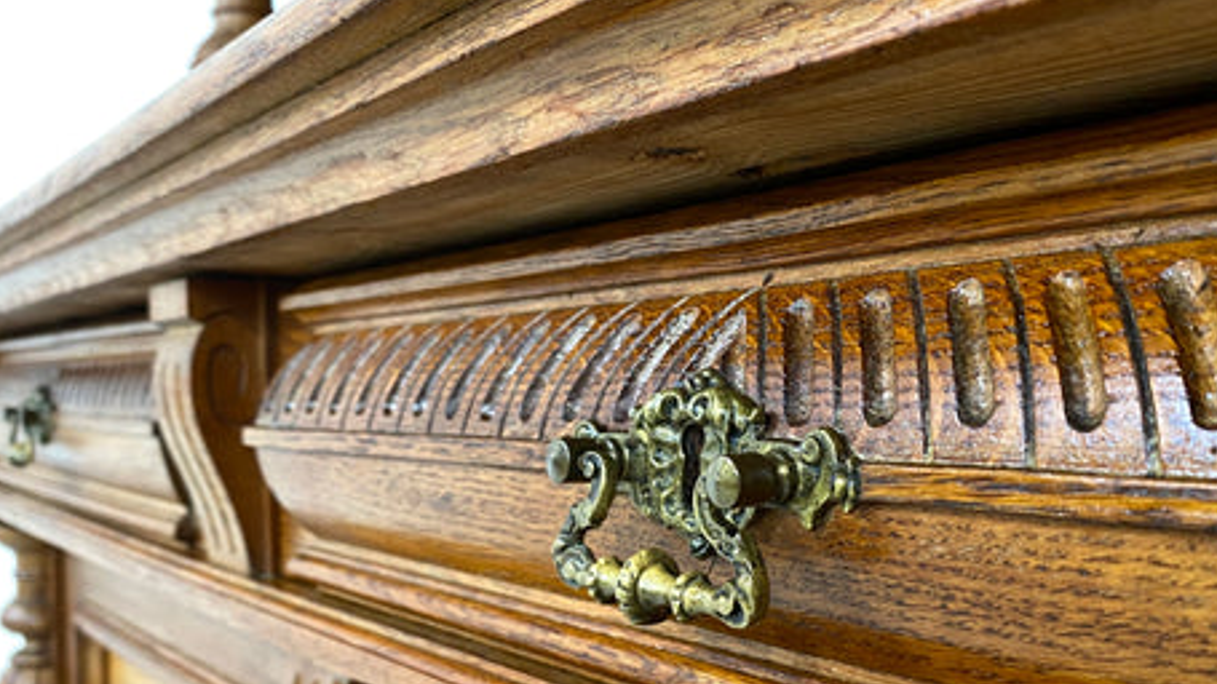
Q1. What's the span of the carved pilaster located at [215, 412] along its longest direction?
A1. Roughly 13.7 cm

Q2. Looking at this photo, what's the depth of the carved pilaster located at [215, 412]?
A2. Roughly 74.2 cm

